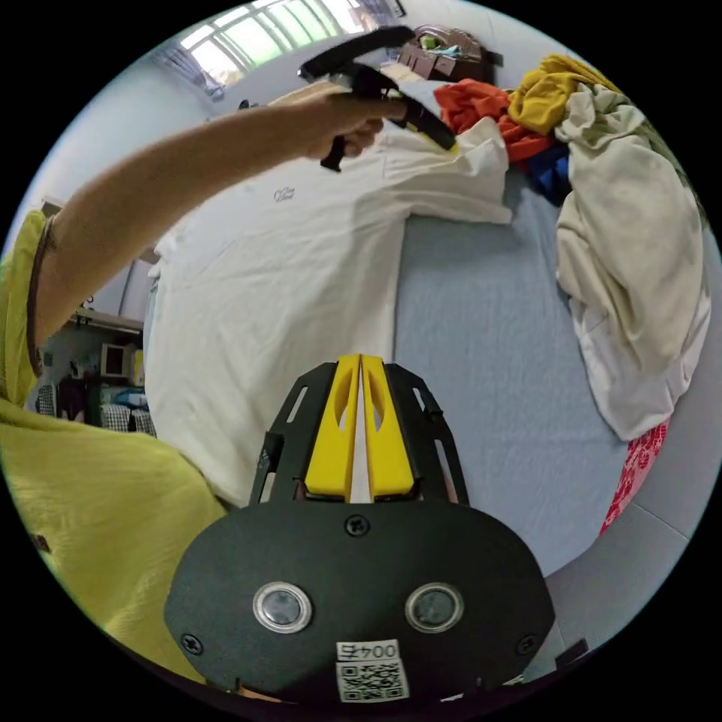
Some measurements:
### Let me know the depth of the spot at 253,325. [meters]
About 0.276 meters

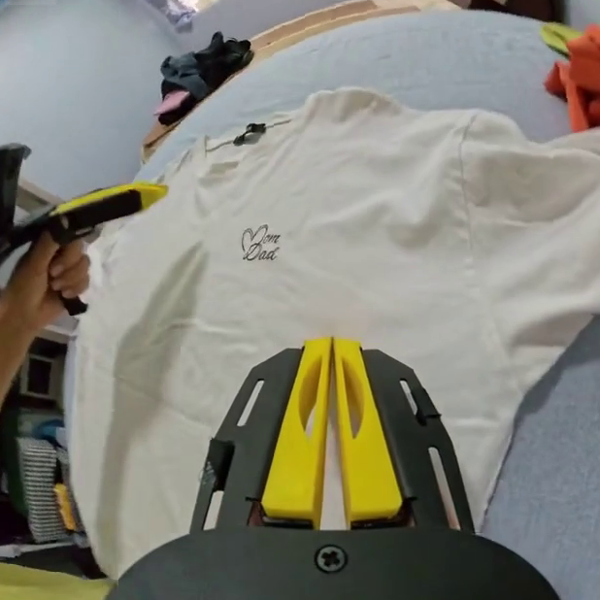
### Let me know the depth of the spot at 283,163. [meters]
About 0.300 meters

